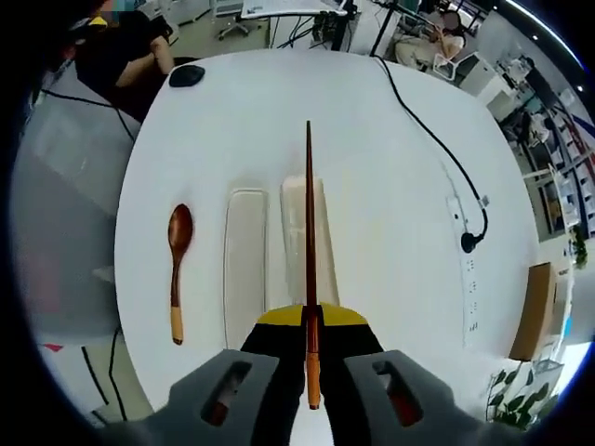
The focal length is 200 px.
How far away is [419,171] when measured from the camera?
295mm

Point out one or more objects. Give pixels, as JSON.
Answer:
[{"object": "long dark wooden chopstick", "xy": [310, 232]}]

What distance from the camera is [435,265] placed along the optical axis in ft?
0.82

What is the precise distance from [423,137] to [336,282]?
0.33 metres

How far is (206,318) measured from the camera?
0.639ft

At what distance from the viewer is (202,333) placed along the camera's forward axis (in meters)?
0.19

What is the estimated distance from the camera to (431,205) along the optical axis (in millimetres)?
279

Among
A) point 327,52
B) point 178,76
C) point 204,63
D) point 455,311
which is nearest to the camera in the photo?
point 455,311

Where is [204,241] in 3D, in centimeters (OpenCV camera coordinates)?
(-13.0, 3.0, 22.2)

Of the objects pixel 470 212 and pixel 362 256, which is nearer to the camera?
pixel 362 256

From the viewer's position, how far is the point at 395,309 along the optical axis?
0.23m

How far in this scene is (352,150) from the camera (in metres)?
0.29

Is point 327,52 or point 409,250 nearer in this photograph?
point 409,250

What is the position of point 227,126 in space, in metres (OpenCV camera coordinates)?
(-0.129, -0.146, 0.275)

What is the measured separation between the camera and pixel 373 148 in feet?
0.97

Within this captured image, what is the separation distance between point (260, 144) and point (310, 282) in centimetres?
22.3

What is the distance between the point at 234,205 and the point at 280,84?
0.26 metres

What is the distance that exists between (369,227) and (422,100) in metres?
0.39
